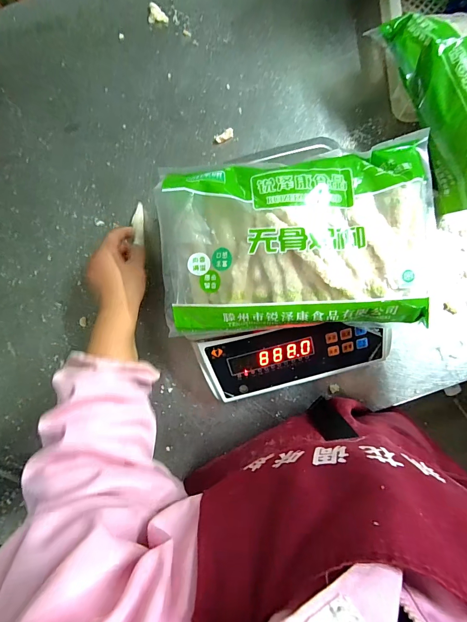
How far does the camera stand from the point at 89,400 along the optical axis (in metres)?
0.35

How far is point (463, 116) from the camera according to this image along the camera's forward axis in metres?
0.45

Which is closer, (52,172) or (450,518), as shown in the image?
(450,518)

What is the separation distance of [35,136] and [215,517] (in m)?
0.67

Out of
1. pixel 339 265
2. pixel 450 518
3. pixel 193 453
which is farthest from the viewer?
pixel 193 453

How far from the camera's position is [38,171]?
1.913 ft

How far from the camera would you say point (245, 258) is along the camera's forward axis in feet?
1.24

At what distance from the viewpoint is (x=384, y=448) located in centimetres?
25.9

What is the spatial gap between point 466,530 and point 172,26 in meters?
0.78

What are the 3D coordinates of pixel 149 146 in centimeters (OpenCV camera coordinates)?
(-14.7, -28.7, 57.5)

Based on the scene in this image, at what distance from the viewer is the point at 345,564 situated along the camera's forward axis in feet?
0.54

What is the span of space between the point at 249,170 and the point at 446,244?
1.173ft

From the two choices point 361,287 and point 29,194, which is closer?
point 361,287

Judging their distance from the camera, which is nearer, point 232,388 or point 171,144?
point 232,388

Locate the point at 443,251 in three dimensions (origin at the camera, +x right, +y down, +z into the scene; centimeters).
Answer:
(33.7, -9.5, 53.0)

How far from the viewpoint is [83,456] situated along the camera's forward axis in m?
0.33

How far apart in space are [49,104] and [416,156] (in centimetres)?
60.2

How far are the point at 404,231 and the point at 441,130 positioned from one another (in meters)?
0.22

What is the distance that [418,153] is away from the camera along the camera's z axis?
0.39 metres

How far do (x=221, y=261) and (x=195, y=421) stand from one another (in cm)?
29.7

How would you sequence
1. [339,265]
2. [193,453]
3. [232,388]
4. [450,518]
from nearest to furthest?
[450,518]
[339,265]
[232,388]
[193,453]

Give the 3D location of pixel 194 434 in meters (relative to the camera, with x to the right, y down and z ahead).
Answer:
(-0.064, 0.204, 0.544)

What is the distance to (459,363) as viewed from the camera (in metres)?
0.52
